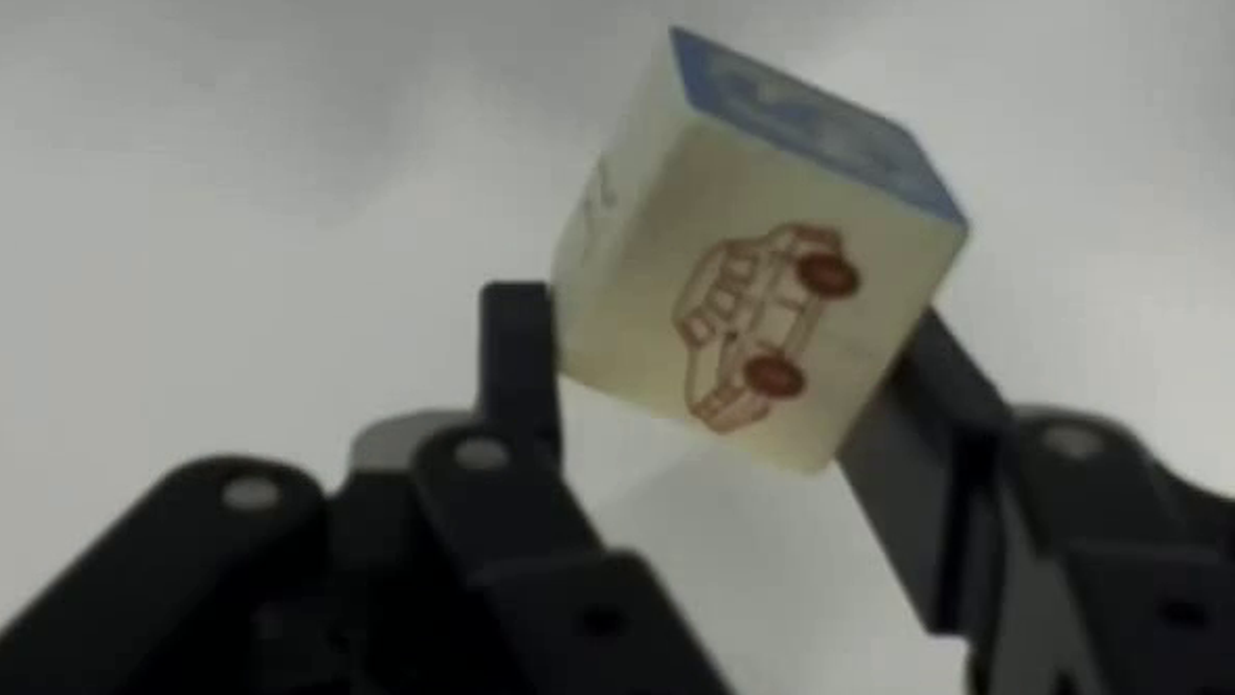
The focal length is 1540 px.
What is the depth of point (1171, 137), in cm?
18.8
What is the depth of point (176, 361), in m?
0.218
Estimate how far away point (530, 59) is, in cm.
19.3
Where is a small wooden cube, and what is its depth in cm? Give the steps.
Pixel: (765, 233)
Opposite edges: (679, 416), (831, 94)
Size in pixels = √((831 − 679)² + (416 − 94)²) = 356 px
Actual size ≈ 3.7 cm
Distance from the camera = focal length × actual size ÷ size in pixels = 1540 × 3.7 ÷ 356 = 16.0 cm
